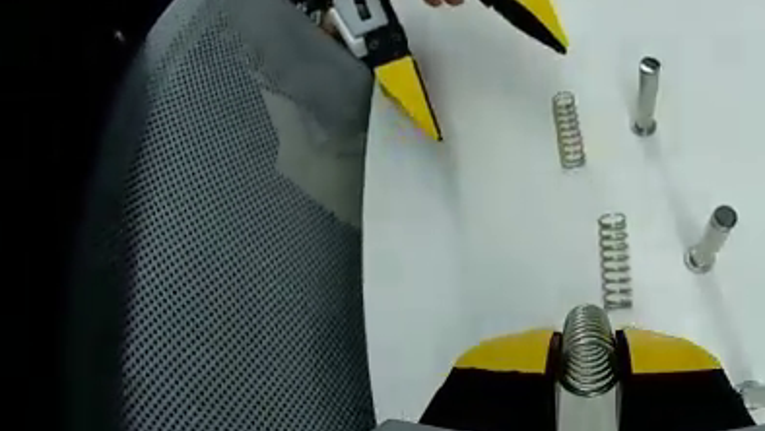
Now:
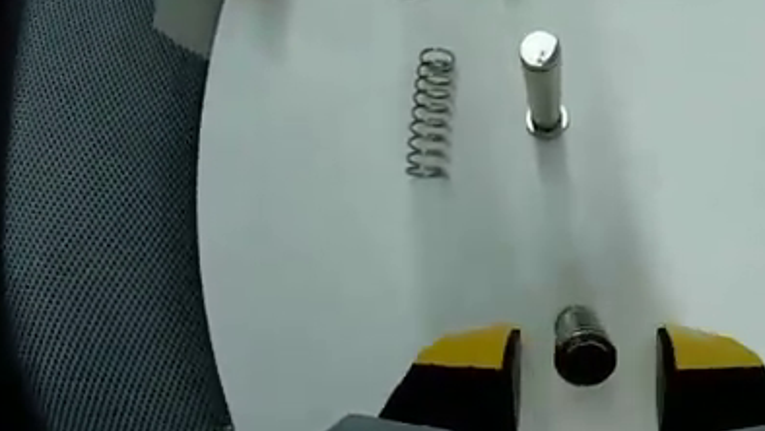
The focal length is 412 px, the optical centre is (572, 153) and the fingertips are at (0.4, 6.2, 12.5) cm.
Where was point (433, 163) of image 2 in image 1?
[624, 299]
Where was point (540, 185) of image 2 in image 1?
[704, 305]
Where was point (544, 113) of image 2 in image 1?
[705, 255]
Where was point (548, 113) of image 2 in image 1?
[707, 254]
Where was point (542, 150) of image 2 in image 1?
[701, 279]
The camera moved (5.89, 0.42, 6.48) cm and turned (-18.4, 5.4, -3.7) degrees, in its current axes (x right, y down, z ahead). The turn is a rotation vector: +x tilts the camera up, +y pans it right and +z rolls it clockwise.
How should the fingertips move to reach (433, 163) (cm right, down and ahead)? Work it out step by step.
In image 1: (624, 299)
Lens distortion: small
With the camera's turn undone = (624, 299) rotated by (18.4, -5.4, 3.7) degrees = (578, 162)
Disparity in x = 578 − 433 = 145 px
Pixels from centre = 578 − 572 = 6 px
Depth = (focal length × move right − pixels from centre × move ahead) ÷ disparity = (412 × 5.89 − 6 × 6.48) ÷ 145 = (2426.68 − 38.88) ÷ 145 = 2387.8 ÷ 145 = 16.5 cm
Right of the camera ≈ -5.8 cm
Down from the camera ≈ 0.4 cm
From the fingertips = (right, down, depth) − fingertips = (-5.8, 0.4, 16.5) − (0.4, 6.2, 12.5) = (-6.2, -5.8, 4.0) cm
Is that point where the fingertips would close? no
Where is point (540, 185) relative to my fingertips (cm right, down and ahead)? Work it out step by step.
In image 1: (704, 305)
Lens distortion: too large to triangulate
Depth by eye ≈ 15.9 cm
Right of the camera = (x − centre x) × depth ÷ focal length = (540 − 572) × 15.9 ÷ 412 = -1.2 cm
Down from the camera = (y − centre y) × depth ÷ focal length = (185 − 153) × 15.9 ÷ 412 = 1.2 cm
From the fingertips = (right, down, depth) − fingertips = (-1.2, 1.2, 15.9) − (0.4, 6.2, 12.5) = (-1.6, -5.0, 3.4) cm
Is that point where the fingertips would close? no
